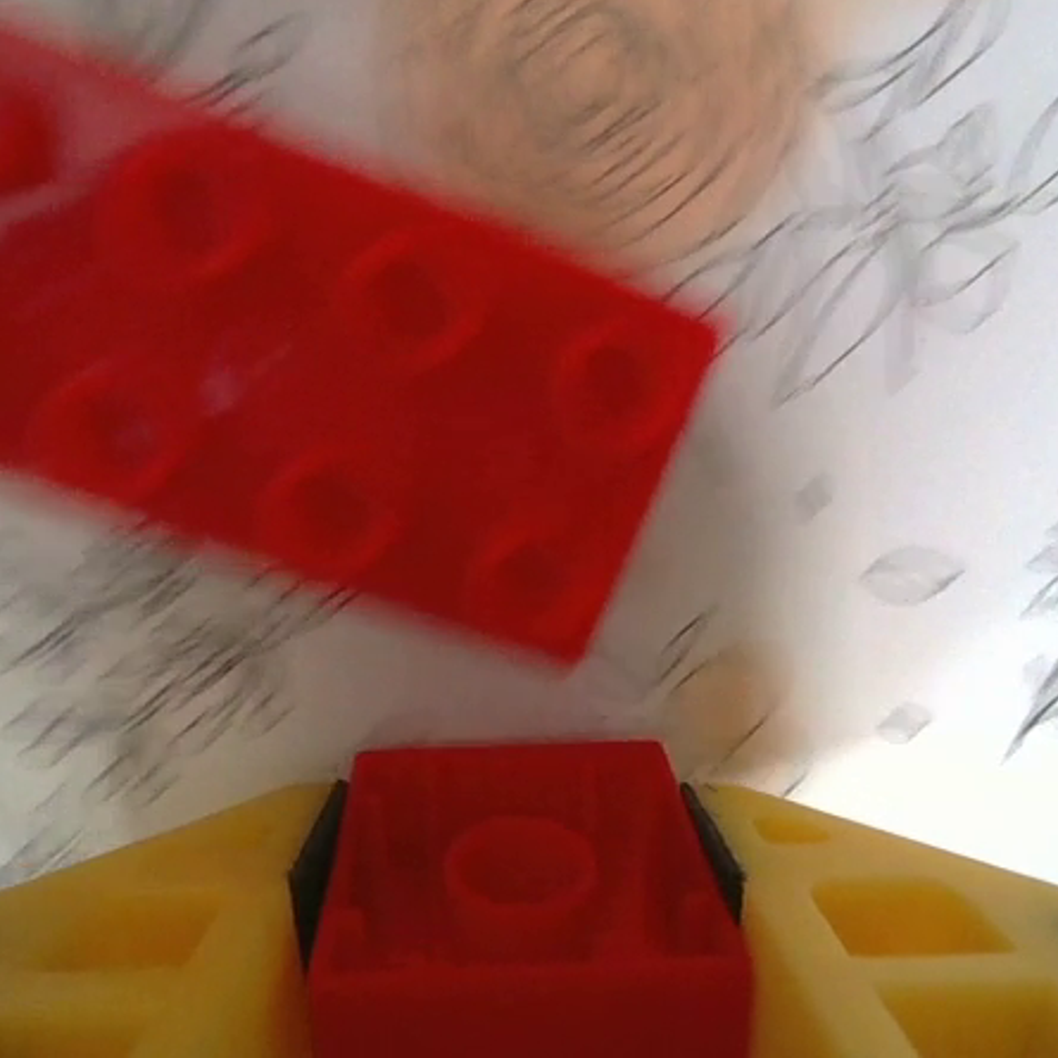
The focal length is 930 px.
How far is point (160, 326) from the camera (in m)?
0.065
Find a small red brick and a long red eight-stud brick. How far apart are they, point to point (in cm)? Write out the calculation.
Small red brick: at (526, 904), depth ≈ 7.8 cm
Long red eight-stud brick: at (241, 369), depth ≈ 6.7 cm
Difference in the image plane ≈ 4.8 cm
Depth difference = 7.8 - 6.7 = 1.1 cm
Total distance = √(difference in the image plane² + depth difference²) = √(4.8² + 1.1²) = 4.9 cm
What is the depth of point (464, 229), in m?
0.066
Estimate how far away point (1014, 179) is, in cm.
9.0
